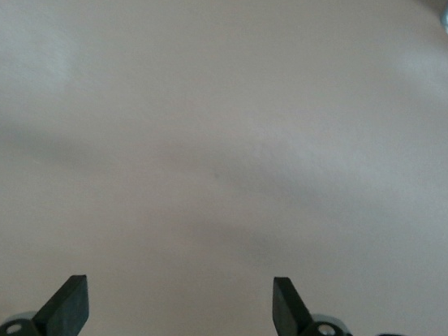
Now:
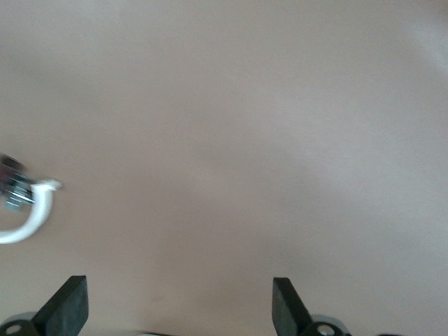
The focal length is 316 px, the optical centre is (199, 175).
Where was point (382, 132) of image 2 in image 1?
[396, 181]
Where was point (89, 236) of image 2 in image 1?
out of view
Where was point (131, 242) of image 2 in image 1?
out of view
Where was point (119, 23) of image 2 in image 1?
[60, 128]
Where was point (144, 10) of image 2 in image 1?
[87, 106]
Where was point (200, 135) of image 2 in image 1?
[186, 233]
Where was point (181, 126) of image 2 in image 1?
[161, 228]
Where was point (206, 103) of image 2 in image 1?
[185, 196]
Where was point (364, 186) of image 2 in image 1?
[389, 244]
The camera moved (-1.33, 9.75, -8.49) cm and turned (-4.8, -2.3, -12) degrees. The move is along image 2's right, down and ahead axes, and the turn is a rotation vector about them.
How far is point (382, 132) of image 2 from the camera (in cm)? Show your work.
Same point in image 1: (396, 181)
Lens distortion: small
Corrected for the turn = (396, 181) rotated by (4.8, 2.3, 12) degrees = (410, 198)
Disparity in y = 198 − 132 = 66 px
Pixels from centre = 198 − 175 = 23 px
Depth = (focal length × move down − pixels from centre × move ahead) ÷ disparity = (316 × 9.75 − 23 × (-8.49)) ÷ 66 = (3081 − (-195.27)) ÷ 66 = 3276.27 ÷ 66 = 49.6 cm
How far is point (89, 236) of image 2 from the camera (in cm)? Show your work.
Same point in image 1: out of view, so can't triangulate
Depth by eye ≈ 52.3 cm
